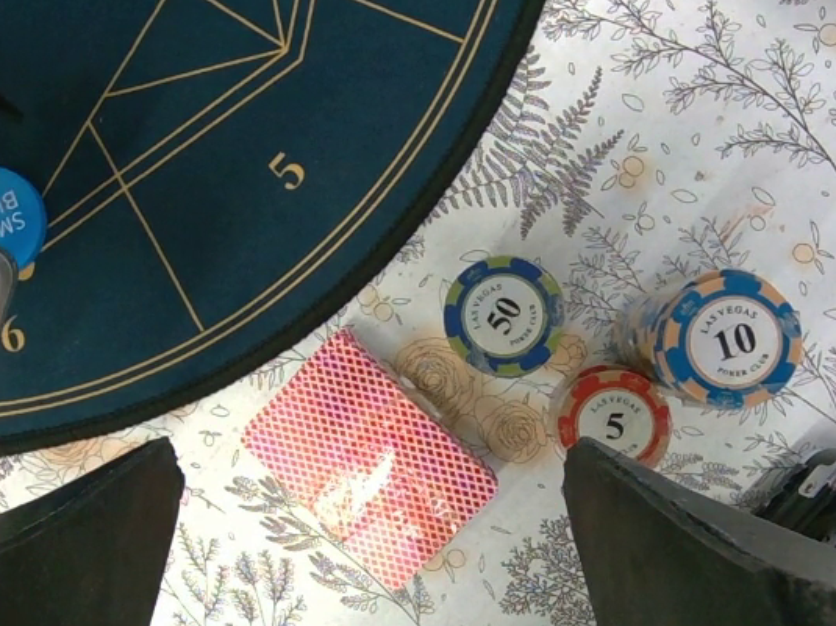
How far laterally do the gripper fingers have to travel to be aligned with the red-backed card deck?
9 mm to the right
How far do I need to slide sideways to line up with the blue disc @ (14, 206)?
161 mm to the left
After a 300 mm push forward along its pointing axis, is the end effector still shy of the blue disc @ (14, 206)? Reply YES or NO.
NO
